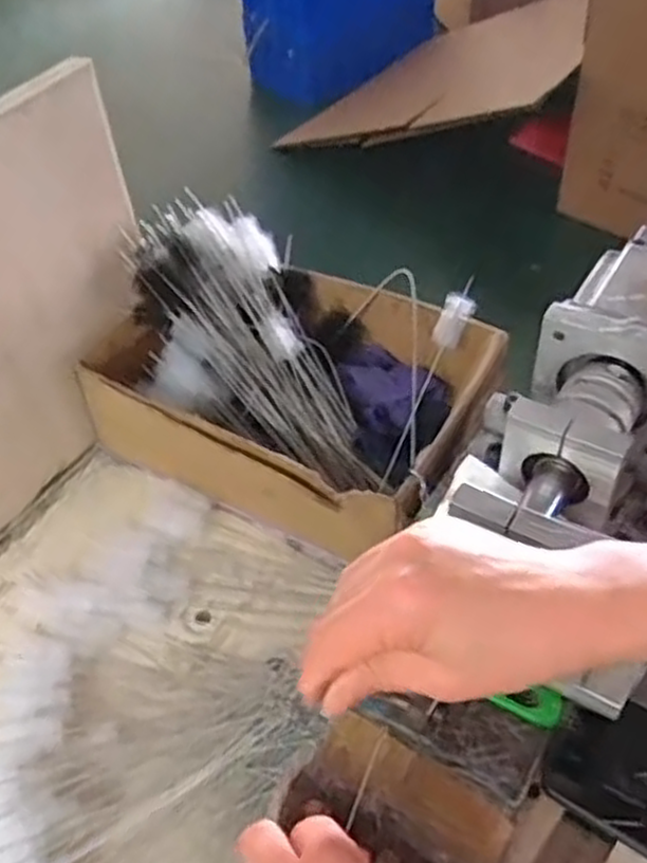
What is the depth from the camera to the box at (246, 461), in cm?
60.3
